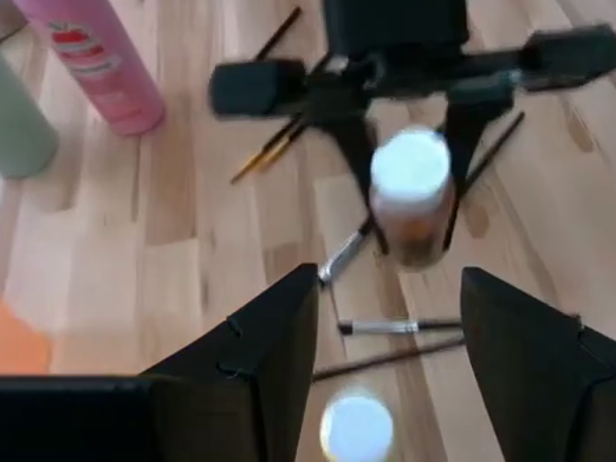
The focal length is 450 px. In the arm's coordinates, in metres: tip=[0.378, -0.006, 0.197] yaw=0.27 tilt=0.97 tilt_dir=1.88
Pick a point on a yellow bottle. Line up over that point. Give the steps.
Yellow bottle: pixel (355, 428)
Spot straight below the gripper: (390, 435)
Gap right in the picture ≈ -0.014 m
Gap up in the picture ≈ -0.014 m
Picture right, in the arm's axes = (cos(yaw), sin(yaw)) = (cos(0.27), sin(0.27)) = (0.964, 0.267)
Picture up, in the arm's axes = (-sin(yaw), cos(yaw)) = (-0.267, 0.964)
Move = gap right × picture right + gap up × picture up = -0.014 × (0.964, 0.267) + (-0.014) × (-0.267, 0.964) = (-0.010, -0.017) m
New position = tip + move = (0.378, -0.006) + (-0.010, -0.017) = (0.368, -0.023) m
Distance to move = √((-0.010)² + (-0.017)²) = 0.01972 m
Lined up to begin with (within 0.02 m)? 0.01972 < 0.02, so yes
